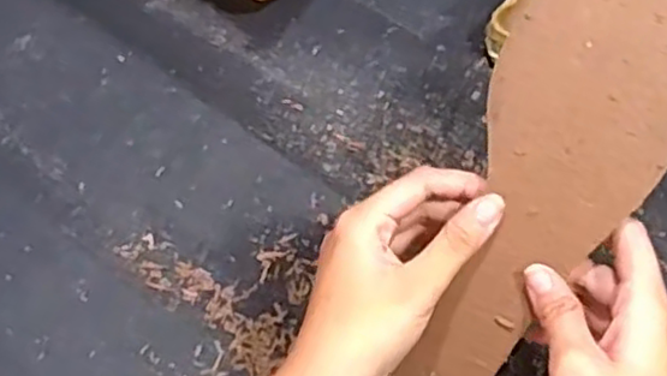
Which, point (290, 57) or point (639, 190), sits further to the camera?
point (290, 57)

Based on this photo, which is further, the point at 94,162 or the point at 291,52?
the point at 291,52

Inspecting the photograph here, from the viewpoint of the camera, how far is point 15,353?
49.4cm

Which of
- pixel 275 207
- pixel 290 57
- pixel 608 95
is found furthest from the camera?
pixel 290 57

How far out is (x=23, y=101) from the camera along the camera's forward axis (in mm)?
583

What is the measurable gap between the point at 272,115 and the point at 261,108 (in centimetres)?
1.0

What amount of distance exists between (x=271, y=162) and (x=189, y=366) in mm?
143

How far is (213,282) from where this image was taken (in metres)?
0.513

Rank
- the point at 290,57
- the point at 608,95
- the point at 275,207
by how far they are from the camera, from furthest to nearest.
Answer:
the point at 290,57, the point at 275,207, the point at 608,95

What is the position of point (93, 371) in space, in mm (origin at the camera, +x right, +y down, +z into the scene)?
(-140, 105, 487)

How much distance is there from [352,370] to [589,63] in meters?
0.169

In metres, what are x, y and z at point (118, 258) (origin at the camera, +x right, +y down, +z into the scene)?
(-0.137, 0.043, 0.523)

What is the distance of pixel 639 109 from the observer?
335 millimetres

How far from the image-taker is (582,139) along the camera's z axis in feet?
1.129

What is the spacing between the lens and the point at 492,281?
37.2cm

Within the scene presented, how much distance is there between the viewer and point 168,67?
590 mm

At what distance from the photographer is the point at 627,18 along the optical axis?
0.331 meters

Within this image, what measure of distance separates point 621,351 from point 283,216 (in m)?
0.258

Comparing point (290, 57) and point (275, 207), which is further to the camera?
point (290, 57)

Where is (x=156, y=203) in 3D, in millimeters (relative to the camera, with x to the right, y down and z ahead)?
(-117, 9, 536)

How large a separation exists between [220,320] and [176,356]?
0.033 meters

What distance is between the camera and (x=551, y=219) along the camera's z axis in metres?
0.356

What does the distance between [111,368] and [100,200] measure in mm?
115
